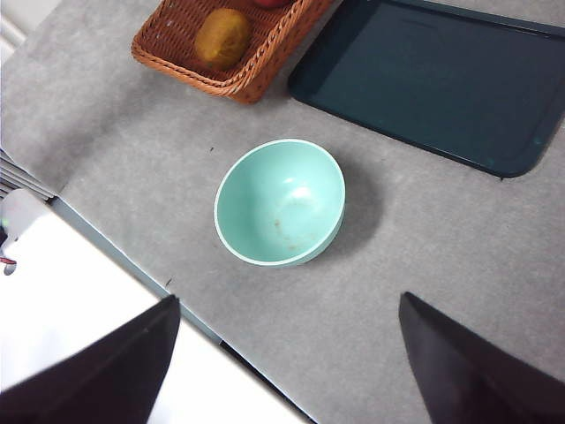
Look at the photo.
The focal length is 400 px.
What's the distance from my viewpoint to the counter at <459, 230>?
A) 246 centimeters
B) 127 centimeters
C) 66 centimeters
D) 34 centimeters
D
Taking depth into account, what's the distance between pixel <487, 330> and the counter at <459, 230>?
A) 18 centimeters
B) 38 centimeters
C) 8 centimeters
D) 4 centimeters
C
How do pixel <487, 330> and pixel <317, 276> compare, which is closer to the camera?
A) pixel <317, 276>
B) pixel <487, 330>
B
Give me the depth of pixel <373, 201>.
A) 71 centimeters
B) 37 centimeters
B
